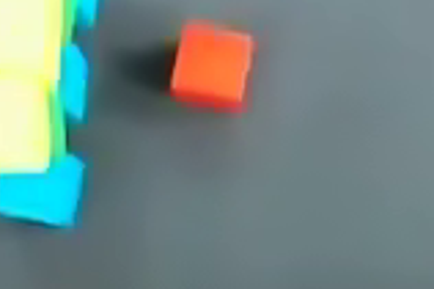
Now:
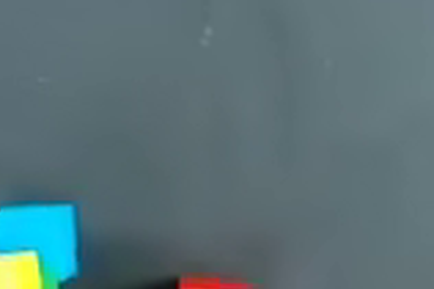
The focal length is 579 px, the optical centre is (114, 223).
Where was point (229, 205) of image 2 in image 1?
out of view
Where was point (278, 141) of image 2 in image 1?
out of view
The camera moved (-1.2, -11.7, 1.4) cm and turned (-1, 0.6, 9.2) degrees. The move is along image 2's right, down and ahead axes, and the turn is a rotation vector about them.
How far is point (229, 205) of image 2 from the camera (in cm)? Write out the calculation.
Match in image 1: out of view, so can't triangulate
Depth ≈ 24.9 cm
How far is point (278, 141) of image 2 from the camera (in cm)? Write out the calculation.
Match in image 1: out of view, so can't triangulate
Depth ≈ 24.6 cm
